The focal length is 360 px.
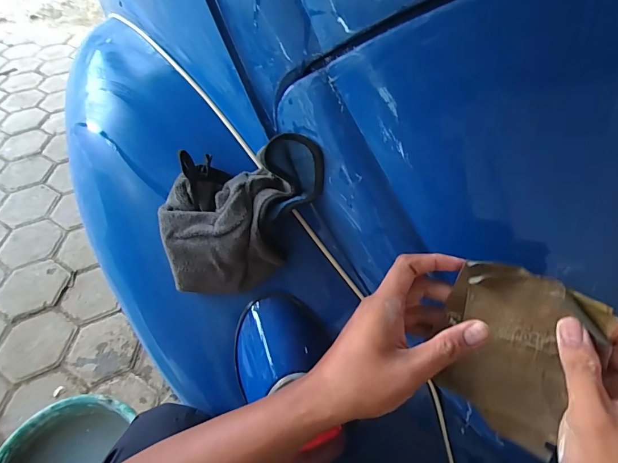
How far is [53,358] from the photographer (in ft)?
3.366

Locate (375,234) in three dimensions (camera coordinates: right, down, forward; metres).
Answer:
(0.078, 0.003, 0.423)

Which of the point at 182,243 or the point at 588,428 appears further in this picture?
the point at 182,243

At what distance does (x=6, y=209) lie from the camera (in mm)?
1356

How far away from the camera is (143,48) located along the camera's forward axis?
0.538 m

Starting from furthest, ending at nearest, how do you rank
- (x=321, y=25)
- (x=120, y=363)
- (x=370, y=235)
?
(x=120, y=363) → (x=370, y=235) → (x=321, y=25)

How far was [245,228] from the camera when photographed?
40.4 centimetres

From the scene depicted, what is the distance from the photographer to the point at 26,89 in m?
1.661

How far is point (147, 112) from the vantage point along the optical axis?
19.37 inches

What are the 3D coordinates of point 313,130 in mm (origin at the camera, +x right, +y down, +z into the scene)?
(6, -112, 404)

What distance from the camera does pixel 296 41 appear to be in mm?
381

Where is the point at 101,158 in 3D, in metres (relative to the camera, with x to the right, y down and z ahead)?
(-0.274, -0.097, 0.487)

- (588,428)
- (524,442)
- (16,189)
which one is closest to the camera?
(588,428)

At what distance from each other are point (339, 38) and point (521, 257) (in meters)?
0.348

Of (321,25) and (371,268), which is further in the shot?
(371,268)

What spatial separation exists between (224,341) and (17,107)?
179.1 cm

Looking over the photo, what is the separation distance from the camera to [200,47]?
17.57 inches

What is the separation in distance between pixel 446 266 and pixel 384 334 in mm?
99

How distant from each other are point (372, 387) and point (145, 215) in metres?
0.353

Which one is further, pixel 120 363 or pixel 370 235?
pixel 120 363

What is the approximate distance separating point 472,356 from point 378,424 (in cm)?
20.3

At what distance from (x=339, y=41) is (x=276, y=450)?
39.3 centimetres

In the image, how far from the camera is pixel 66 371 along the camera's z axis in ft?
3.303
